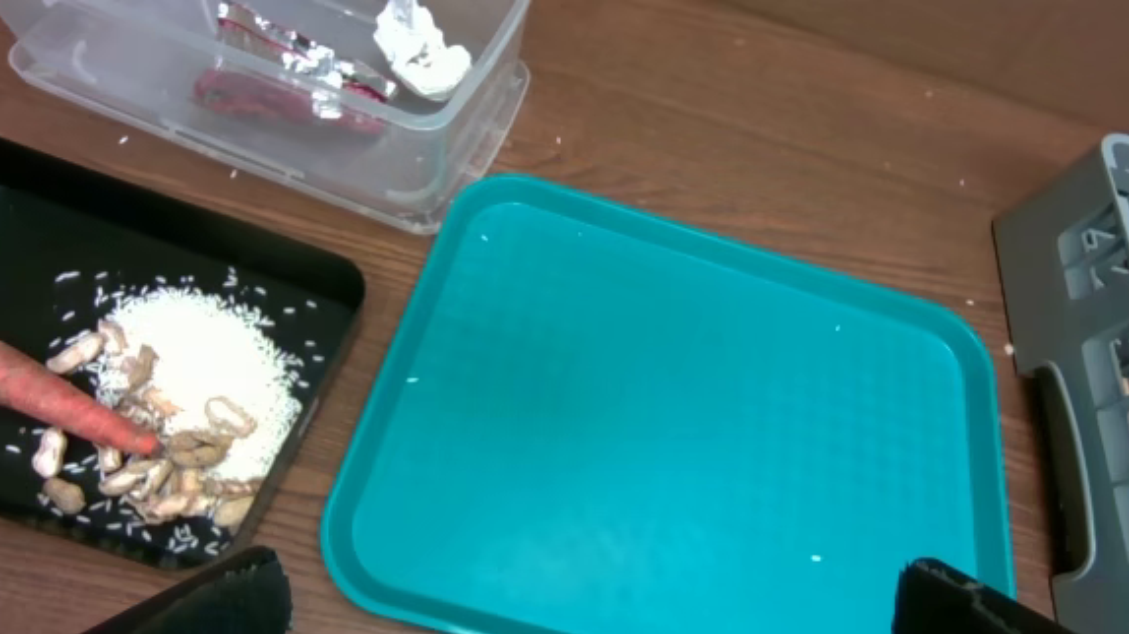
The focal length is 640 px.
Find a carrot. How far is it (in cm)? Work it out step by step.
Pixel: (8, 380)
Edge pixels: (48, 425), (65, 381)
Apparent size = √((65 − 48)² + (425 − 381)²) = 47 px
Actual size ≈ 2.3 cm
Distance = focal length × actual size / apparent size = 640 × 2.3 / 47 = 31.3 cm
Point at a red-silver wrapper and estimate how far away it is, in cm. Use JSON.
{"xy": [240, 95], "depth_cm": 37.4}
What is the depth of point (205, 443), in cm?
34.5
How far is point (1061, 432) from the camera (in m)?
0.448
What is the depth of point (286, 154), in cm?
40.9
